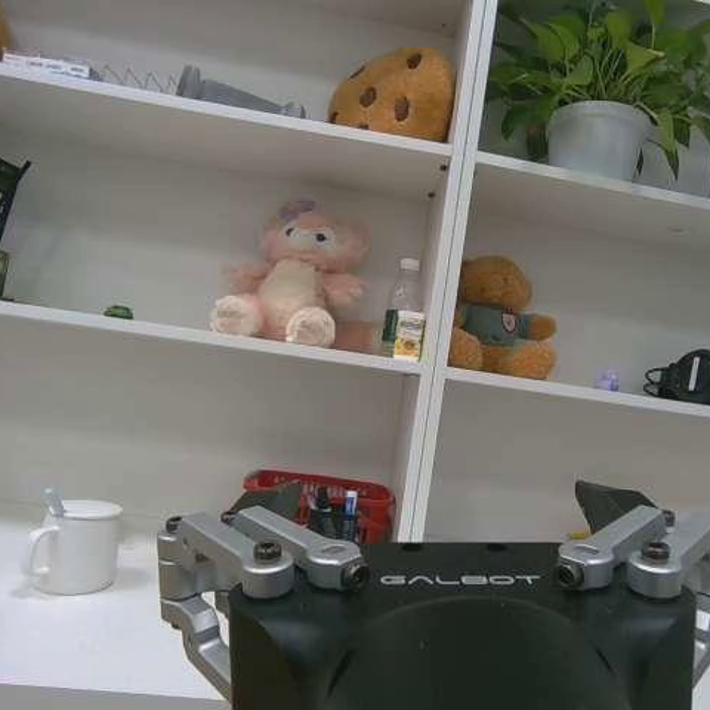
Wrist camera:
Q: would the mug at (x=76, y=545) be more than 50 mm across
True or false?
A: true
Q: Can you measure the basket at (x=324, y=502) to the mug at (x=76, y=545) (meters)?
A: 0.317 m
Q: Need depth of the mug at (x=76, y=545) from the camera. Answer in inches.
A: 26.6 in
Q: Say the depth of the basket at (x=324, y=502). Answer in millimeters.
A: 843 mm
